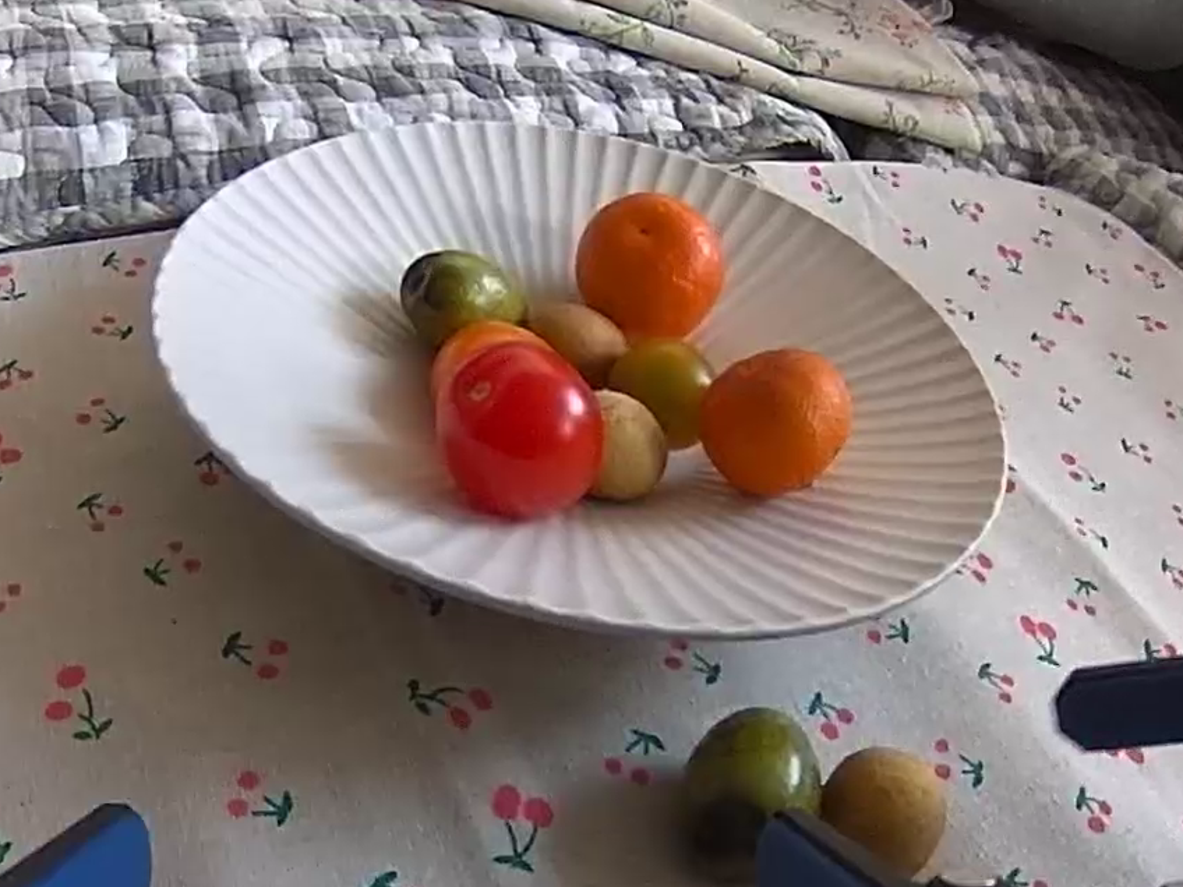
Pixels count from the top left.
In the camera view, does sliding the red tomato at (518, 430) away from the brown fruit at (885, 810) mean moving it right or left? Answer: Left.
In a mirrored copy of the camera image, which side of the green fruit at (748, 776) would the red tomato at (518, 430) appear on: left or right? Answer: Right.
